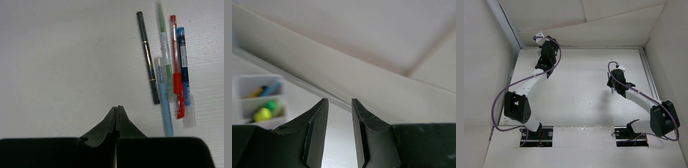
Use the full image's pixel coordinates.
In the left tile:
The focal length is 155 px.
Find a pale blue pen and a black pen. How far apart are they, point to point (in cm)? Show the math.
Pale blue pen: pixel (164, 104), depth ~ 21.9 cm
Black pen: pixel (148, 57), depth ~ 23.1 cm
Gap across the image ~ 7.2 cm
Depth gap = 23.1 - 21.9 = 1.2 cm
Distance = sqrt(gap across the image**2 + depth gap**2) = sqrt(7.2**2 + 1.2**2) = 7.3 cm
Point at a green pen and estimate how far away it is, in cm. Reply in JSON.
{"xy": [163, 41], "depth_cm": 22.4}
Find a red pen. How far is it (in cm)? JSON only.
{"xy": [176, 72], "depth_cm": 21.7}
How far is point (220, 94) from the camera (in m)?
0.210
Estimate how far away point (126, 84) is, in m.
0.242
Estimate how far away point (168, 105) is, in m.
0.219
